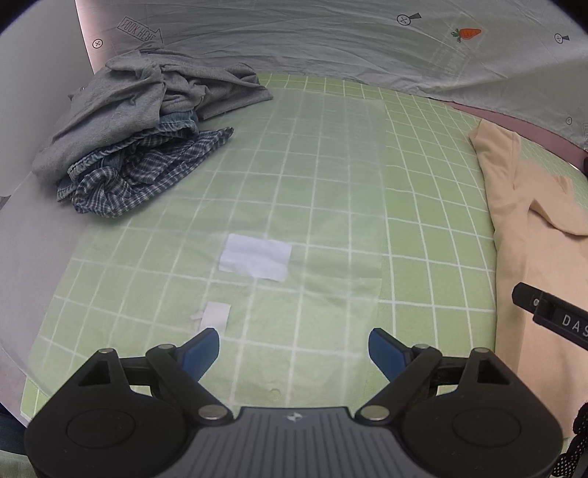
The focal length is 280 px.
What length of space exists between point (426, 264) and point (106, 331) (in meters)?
0.295

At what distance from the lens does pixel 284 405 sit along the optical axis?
17.2cm

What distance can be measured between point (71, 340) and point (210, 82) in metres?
0.388

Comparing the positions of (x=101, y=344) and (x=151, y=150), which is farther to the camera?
(x=151, y=150)

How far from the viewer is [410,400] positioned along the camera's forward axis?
6.5cm

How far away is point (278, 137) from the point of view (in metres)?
0.339

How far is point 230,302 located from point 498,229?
302mm

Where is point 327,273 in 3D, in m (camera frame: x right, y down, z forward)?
(0.029, 0.005, 0.229)

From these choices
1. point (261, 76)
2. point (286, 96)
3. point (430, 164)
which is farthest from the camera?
point (261, 76)

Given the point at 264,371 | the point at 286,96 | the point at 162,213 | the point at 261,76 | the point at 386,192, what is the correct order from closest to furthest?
1. the point at 264,371
2. the point at 162,213
3. the point at 386,192
4. the point at 286,96
5. the point at 261,76

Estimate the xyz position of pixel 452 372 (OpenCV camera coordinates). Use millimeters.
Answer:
(57, 38, 81)

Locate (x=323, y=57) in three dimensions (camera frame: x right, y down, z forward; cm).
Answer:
(6.4, -45.4, 46.2)

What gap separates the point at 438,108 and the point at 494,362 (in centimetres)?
58.3

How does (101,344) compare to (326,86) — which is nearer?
(101,344)

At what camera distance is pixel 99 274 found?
22.1 cm

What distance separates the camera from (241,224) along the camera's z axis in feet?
0.837

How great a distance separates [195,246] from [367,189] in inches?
7.51

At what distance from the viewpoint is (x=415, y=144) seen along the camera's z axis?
1.153 feet

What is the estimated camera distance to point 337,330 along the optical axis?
203 mm

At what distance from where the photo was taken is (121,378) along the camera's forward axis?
0.067 metres

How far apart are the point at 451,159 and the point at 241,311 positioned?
14.44 inches

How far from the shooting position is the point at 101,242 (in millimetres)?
241

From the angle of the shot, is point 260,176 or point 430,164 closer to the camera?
point 260,176
